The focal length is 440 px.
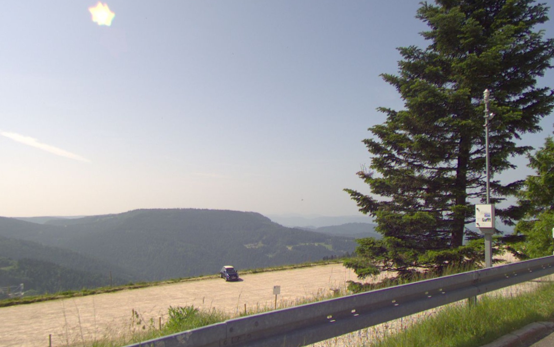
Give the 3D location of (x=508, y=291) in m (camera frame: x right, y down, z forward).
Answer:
(4.91, 2.43, 9.58)

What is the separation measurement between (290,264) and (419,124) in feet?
162

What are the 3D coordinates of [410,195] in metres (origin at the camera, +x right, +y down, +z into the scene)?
(4.87, 0.78, 16.40)

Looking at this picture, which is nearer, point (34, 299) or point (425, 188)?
point (425, 188)

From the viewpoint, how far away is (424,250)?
14.4 metres

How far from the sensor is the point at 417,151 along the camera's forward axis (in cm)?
1578

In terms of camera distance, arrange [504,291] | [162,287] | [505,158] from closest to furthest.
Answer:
[504,291] → [505,158] → [162,287]

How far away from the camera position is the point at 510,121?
15729 mm

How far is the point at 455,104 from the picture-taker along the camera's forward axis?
15348 millimetres

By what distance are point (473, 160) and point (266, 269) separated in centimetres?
4680

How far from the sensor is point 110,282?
47453mm

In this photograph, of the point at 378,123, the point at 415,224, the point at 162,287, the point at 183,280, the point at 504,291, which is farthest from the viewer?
the point at 183,280

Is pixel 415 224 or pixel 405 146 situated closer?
pixel 415 224

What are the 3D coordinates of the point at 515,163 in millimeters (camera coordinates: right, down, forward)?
(8586, -324, 16554)

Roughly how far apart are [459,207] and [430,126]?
9.07 ft

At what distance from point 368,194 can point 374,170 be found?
89cm

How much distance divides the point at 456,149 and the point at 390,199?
2860mm

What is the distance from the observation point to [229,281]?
5221 centimetres

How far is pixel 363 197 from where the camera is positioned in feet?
54.0

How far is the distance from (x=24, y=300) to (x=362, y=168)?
38705 mm

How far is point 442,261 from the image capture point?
636 inches

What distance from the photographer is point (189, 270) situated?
5406cm
